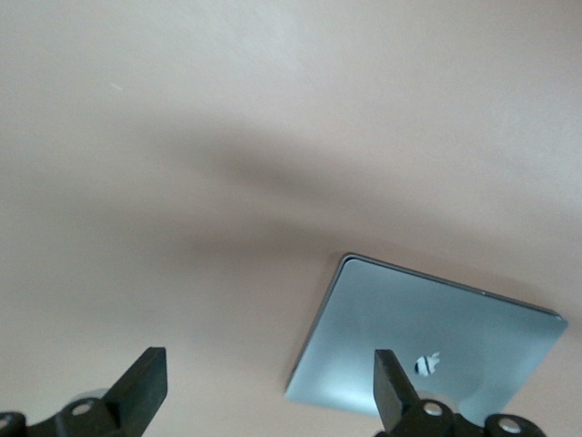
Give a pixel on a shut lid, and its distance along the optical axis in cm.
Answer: [436, 340], 42.6 cm
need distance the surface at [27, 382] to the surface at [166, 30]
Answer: About 40.5 cm.
